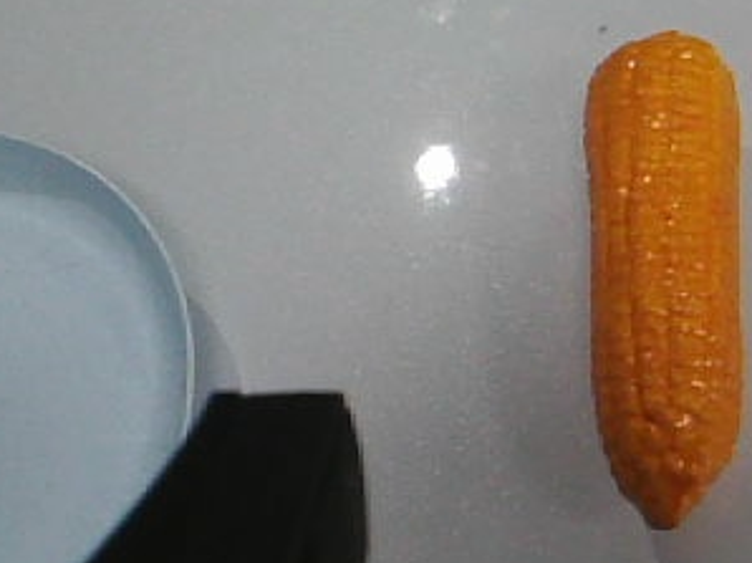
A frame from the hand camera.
**Question:** For the corn to come early in a sideways sweep across the picture, which side should the sweep start on, right or left?
**Answer:** right

**Question:** If the camera were level and pointing due north, would the corn be toward the west or east?
**Answer:** east

